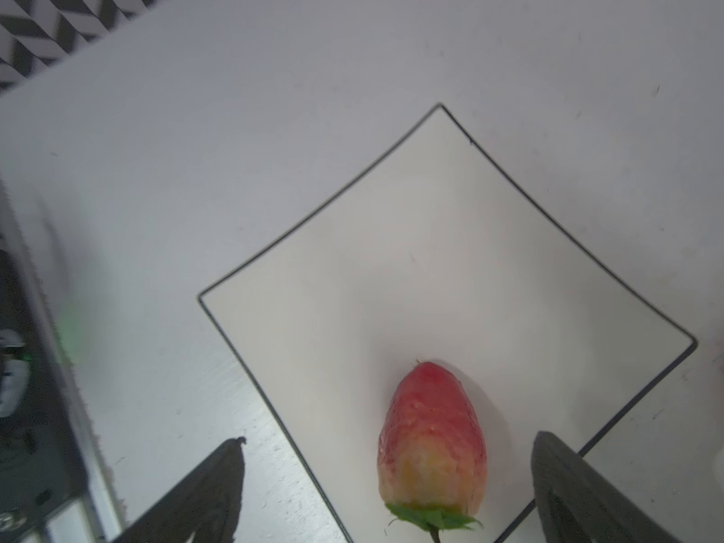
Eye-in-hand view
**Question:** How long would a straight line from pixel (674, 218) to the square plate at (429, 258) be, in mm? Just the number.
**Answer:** 170

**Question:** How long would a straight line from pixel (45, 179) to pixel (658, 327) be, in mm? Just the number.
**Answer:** 473

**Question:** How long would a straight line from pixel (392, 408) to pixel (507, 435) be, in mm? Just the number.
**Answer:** 75

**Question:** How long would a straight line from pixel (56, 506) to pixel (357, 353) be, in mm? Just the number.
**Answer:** 201

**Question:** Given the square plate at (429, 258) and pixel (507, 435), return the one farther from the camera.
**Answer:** square plate at (429, 258)

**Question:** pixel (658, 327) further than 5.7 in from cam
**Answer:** yes

